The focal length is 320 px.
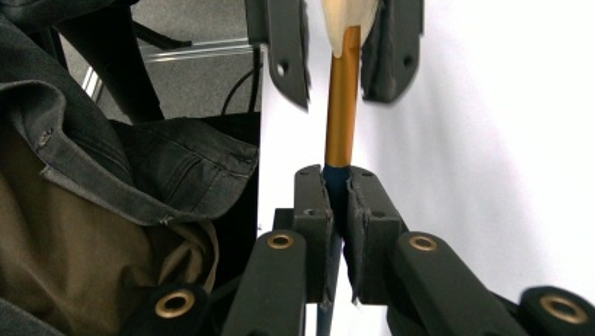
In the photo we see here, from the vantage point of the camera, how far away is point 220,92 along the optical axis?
1.15 meters

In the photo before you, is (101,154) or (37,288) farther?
(101,154)

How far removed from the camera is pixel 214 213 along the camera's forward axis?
0.30m

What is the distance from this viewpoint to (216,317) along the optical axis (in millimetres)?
61

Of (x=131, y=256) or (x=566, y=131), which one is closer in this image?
(x=566, y=131)

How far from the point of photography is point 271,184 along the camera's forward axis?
22.5 centimetres

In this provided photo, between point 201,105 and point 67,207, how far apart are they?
0.93 metres

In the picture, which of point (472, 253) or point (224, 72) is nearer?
point (472, 253)

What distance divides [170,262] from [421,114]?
0.817 ft

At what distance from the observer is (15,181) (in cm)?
23.5

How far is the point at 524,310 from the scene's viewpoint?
5.5cm

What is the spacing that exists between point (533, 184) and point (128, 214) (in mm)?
297

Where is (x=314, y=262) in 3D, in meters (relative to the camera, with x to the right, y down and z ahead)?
(0.004, 0.023, 0.078)

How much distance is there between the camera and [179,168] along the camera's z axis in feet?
1.06

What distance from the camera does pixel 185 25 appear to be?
133.4 cm

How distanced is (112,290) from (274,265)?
0.783 feet

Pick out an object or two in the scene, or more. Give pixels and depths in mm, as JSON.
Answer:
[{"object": "gold ferrule", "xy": [342, 102], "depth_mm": 86}]

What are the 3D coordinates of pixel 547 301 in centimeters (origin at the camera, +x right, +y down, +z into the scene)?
(4.4, 2.3, 5.5)
